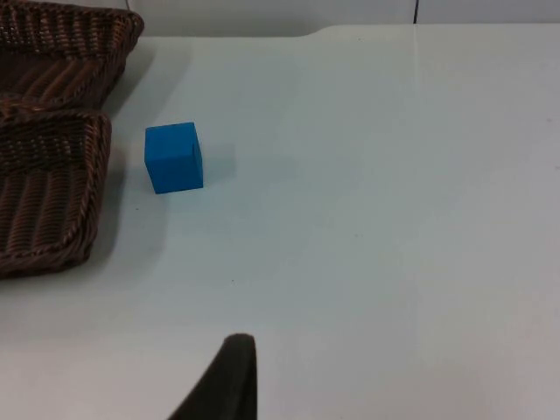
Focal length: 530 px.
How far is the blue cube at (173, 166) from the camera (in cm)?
54.6
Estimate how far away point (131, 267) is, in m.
0.498
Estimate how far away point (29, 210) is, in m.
0.540
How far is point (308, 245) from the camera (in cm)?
50.0
